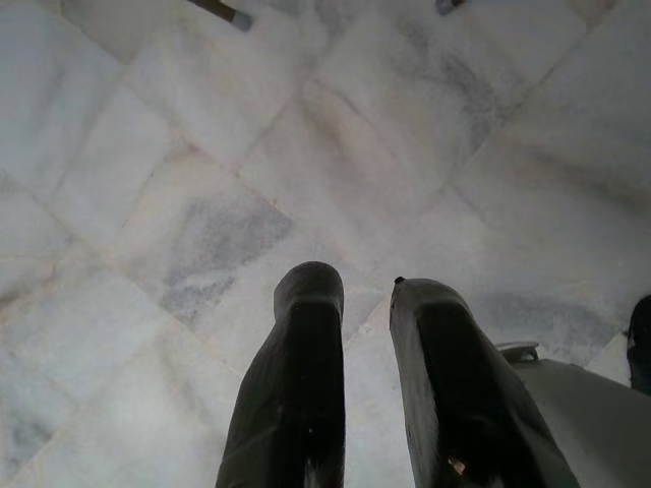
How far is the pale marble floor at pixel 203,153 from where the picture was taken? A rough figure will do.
Approximately 0.69 meters.
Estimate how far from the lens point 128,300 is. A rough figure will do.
It's 0.71 meters away.
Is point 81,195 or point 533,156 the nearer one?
Point 533,156 is in front.
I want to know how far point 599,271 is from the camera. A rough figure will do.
Roughly 0.59 meters from the viewpoint.
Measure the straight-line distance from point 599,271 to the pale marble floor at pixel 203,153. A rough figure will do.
The distance is about 0.64 meters.
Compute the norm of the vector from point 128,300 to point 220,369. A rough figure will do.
My estimate is 0.20 meters.
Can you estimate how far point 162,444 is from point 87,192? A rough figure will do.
I get 0.46 meters.
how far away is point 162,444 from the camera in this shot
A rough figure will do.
Looks like 0.69 meters.
